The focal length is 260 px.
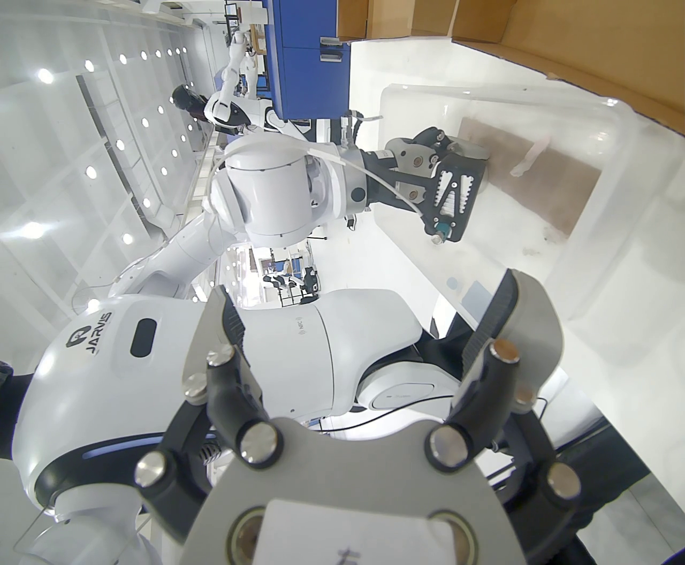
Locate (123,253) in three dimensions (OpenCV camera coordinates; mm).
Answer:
(-4112, -314, 4255)

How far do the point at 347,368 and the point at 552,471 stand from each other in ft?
1.34

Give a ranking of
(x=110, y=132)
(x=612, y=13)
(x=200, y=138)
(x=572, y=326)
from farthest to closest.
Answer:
1. (x=200, y=138)
2. (x=110, y=132)
3. (x=572, y=326)
4. (x=612, y=13)

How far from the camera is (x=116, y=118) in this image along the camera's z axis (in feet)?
13.14

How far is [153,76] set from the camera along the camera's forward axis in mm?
4980

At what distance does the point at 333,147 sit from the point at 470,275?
25.9 centimetres

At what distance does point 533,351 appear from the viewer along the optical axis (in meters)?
0.08

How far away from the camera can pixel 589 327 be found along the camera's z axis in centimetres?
24.1

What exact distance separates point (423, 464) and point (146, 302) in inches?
19.08

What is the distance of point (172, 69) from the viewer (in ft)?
18.31

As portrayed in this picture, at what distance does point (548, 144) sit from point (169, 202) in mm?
7244

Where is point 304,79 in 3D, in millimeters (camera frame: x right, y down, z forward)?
(-256, -971, 1264)

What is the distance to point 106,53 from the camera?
3.66 m

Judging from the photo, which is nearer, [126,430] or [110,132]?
[126,430]

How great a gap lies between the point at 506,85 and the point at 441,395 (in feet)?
1.69

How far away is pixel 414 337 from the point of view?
51.5 centimetres

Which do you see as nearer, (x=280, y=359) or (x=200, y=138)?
(x=280, y=359)

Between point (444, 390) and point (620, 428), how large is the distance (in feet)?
1.01

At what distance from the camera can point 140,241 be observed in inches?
185.56

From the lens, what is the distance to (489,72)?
0.944 feet

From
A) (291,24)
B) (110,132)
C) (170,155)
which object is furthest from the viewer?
(170,155)

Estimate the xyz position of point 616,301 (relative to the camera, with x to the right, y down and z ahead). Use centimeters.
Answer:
(22.7, 2.7, 21.6)

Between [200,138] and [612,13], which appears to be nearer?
[612,13]
